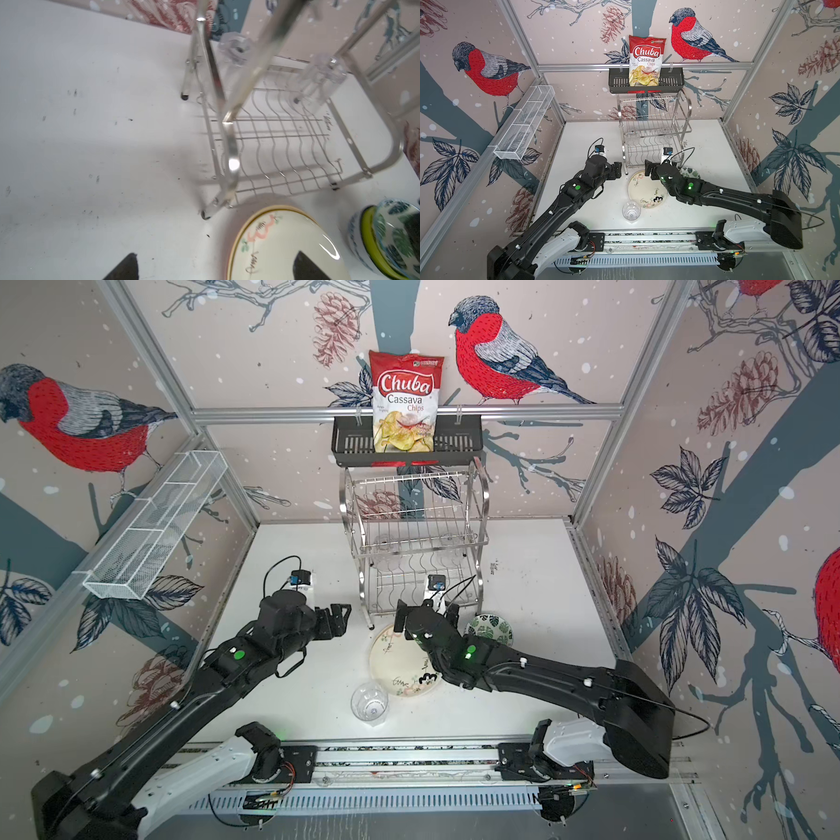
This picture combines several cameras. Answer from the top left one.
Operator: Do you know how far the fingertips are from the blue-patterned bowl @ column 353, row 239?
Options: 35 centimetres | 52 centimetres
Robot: 35 centimetres
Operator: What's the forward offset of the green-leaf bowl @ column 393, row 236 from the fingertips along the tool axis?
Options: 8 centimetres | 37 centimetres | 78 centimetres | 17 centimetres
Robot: 17 centimetres
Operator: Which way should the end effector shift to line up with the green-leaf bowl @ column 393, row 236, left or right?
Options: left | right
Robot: right
